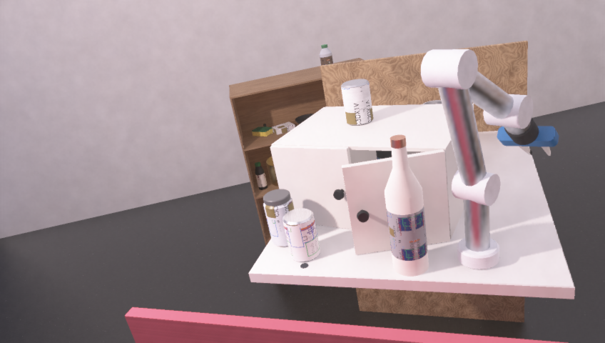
camera depth of the spot at (107, 316): 2481mm
farther from viewpoint the bottle located at (405, 214) vs the can located at (301, 234): the can
viewer distance to the spot at (282, 216): 1134mm
range to the jar located at (276, 214): 1131mm
the spot at (354, 156) depth estimate: 1483mm
camera proximity the spot at (350, 98) vs the spot at (495, 186): the spot at (495, 186)
